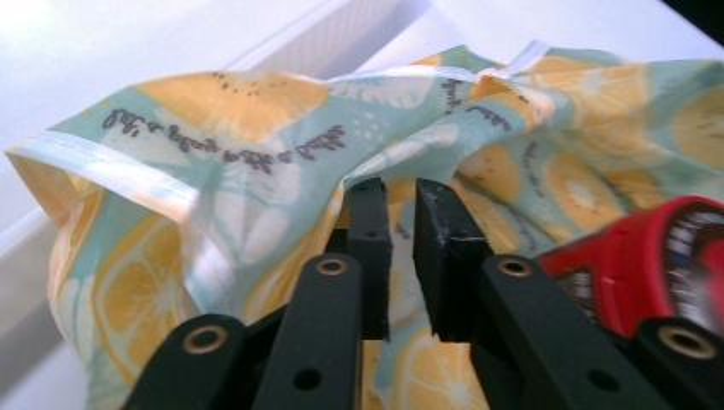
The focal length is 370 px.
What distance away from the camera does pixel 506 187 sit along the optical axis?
148mm

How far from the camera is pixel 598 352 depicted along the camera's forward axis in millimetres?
51

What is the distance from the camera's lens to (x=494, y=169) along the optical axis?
14.8cm

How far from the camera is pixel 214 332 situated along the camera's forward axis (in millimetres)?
61

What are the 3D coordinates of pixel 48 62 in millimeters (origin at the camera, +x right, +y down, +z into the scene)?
(-115, -52, 135)

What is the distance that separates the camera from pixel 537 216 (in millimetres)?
148

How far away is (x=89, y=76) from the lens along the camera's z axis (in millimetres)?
138

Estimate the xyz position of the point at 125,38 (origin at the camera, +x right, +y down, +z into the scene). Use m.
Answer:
(-0.096, -0.068, 0.149)

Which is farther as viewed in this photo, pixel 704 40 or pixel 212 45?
pixel 704 40

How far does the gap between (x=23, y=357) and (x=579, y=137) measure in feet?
0.689

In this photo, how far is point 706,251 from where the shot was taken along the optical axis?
0.298ft

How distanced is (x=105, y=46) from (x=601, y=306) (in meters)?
0.191

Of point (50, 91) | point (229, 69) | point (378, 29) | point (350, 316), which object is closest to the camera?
point (350, 316)

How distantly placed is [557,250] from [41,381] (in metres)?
0.146

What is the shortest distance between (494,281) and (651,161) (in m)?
0.146

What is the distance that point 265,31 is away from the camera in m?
0.174

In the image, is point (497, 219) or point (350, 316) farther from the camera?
point (497, 219)

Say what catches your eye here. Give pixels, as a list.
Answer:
- cloth (256,171)
